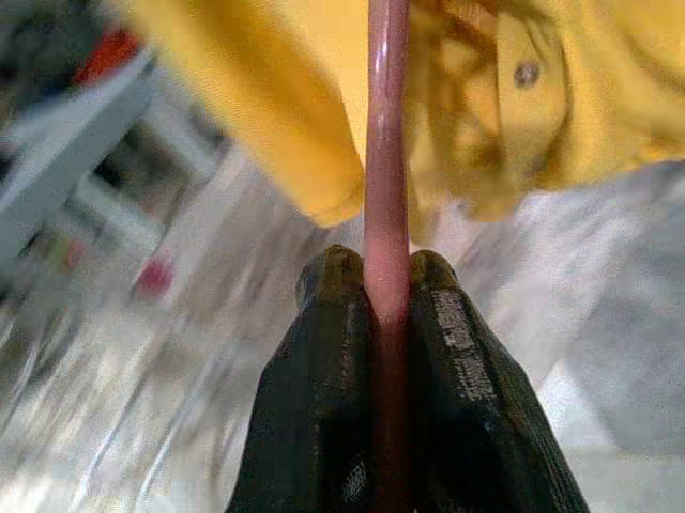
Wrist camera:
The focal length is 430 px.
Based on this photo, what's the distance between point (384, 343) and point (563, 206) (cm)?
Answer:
About 102.4 cm.
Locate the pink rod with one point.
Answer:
(384, 161)
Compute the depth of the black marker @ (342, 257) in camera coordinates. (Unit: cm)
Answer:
No black marker in view, so I can't say.
